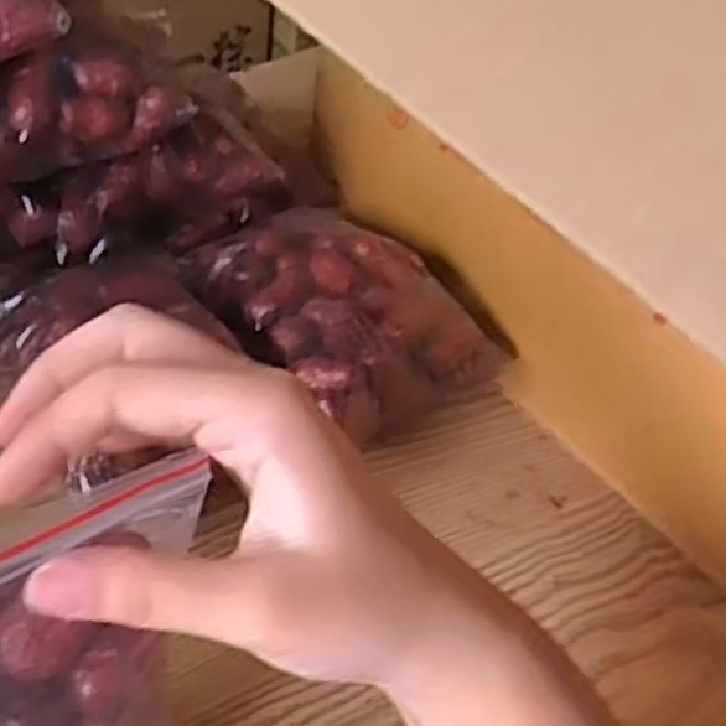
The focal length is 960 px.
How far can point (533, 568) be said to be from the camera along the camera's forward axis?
1.472 feet

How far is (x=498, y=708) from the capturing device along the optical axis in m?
0.251

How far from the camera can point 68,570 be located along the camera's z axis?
0.714 feet

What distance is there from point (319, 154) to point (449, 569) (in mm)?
411

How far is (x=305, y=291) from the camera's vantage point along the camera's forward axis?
49.1 centimetres

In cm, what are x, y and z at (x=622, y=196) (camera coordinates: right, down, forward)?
(7.1, -4.4, 30.2)

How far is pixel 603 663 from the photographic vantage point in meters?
0.420

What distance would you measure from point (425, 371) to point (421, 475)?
0.161 ft

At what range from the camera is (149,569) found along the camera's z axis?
0.726 ft

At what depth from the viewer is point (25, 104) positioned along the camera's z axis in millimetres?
417

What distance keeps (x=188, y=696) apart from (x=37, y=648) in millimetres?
147

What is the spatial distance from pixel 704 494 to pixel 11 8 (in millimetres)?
364

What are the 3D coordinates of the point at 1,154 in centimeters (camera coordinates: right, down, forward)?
(-15.5, -8.8, 41.3)

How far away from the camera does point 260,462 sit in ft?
0.785

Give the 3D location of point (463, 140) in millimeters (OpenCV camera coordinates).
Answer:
(30, -68, 334)

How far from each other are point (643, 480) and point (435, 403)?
11.0 cm

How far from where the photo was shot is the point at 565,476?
49.4cm
